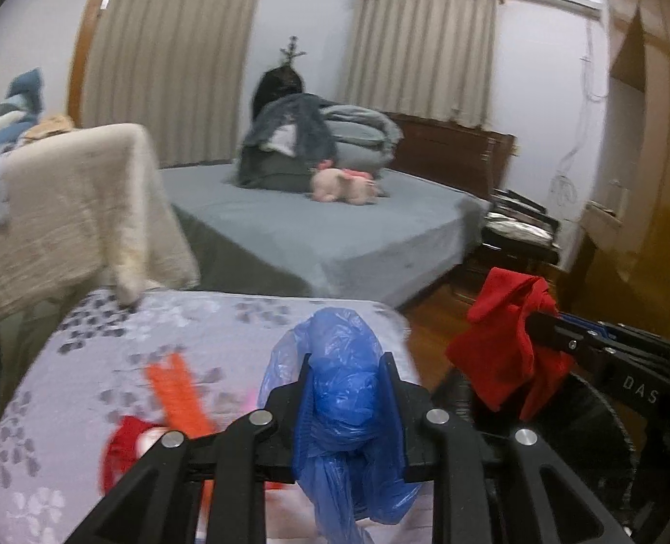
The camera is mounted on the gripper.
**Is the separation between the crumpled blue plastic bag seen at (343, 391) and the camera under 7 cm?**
no

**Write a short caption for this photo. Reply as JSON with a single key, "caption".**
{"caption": "Robot grippers at work over a flower-patterned table in a bedroom"}

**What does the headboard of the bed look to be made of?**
Dark brown wood

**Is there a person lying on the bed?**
No, nobody is on it.

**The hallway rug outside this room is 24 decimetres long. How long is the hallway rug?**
24 decimetres

